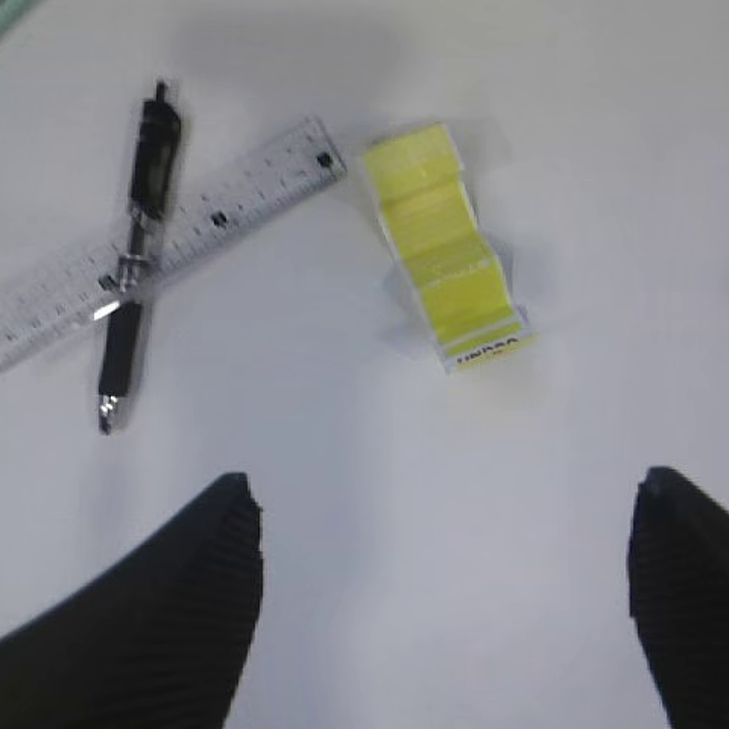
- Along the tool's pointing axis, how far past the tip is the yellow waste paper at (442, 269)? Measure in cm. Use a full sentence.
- The fingertips would come level with the yellow waste paper at (442, 269) after a forward move of 18.8 centimeters.
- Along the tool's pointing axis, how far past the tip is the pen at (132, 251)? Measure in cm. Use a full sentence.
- The fingertips would come level with the pen at (132, 251) after a forward move of 19.2 centimeters.
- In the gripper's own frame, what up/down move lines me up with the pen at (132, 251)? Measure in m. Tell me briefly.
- Go 0.020 meters down.
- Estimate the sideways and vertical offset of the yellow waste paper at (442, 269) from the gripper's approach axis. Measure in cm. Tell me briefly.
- Go 0.4 centimeters right and 2.7 centimeters down.
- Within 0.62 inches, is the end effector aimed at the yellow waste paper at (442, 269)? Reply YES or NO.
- NO
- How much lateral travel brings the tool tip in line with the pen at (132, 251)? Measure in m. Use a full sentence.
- For the fingers to line up with the pen at (132, 251), the hand should shift 0.120 meters left.
